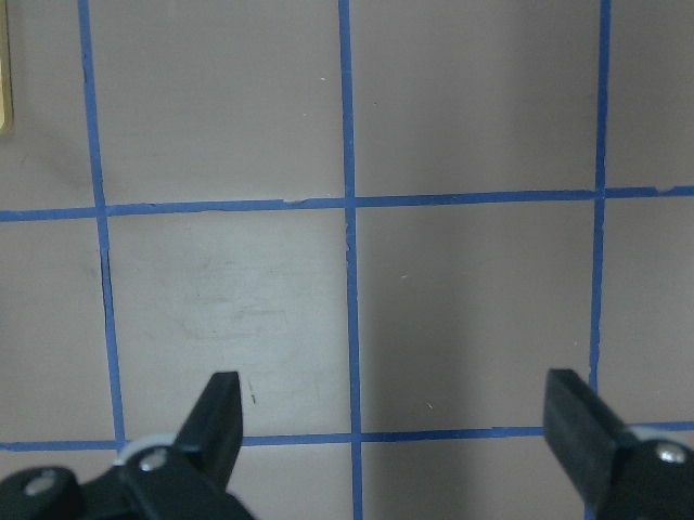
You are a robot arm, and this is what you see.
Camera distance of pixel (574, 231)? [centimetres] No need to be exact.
Looks like 49 cm.
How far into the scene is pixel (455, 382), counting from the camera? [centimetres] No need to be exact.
Somewhere near 50 cm.
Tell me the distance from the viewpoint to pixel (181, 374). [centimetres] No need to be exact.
About 50 cm from the camera.
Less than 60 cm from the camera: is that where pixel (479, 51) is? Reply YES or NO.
YES
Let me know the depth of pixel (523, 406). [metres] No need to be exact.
Looks like 0.51 m.
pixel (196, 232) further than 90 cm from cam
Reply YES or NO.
NO
